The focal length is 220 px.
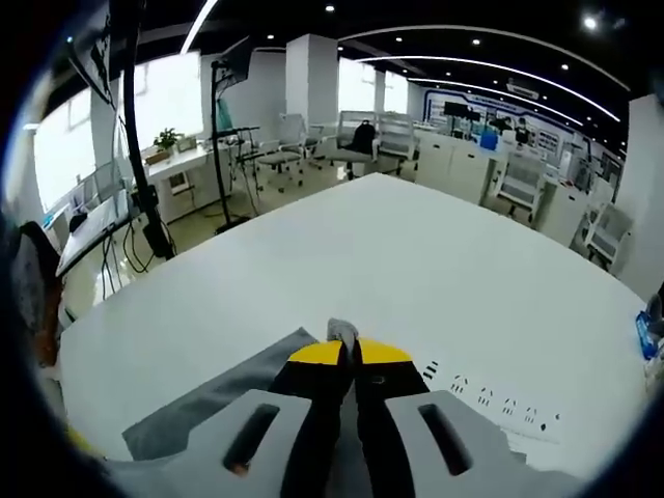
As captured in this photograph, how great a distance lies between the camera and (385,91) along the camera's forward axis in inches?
202.37

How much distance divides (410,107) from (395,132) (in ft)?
14.529

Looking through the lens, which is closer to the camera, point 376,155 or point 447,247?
point 447,247

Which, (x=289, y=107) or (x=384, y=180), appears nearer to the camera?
(x=384, y=180)

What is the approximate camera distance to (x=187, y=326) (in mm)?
248

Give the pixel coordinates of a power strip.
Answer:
(498, 415)

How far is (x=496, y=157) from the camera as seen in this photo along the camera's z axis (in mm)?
1821

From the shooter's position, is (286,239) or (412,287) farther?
(286,239)

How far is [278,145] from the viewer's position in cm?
274.6

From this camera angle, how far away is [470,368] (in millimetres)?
209

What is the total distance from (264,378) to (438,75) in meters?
7.579

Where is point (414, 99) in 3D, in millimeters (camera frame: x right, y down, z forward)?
(2148, -4359, 5399)

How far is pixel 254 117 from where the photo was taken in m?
3.675

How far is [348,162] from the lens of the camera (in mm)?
2281

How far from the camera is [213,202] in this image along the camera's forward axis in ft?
8.101

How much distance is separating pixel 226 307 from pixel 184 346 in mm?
94

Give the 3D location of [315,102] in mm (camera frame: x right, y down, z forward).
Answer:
(-514, -2584, 3435)

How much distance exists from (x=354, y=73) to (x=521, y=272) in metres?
5.970
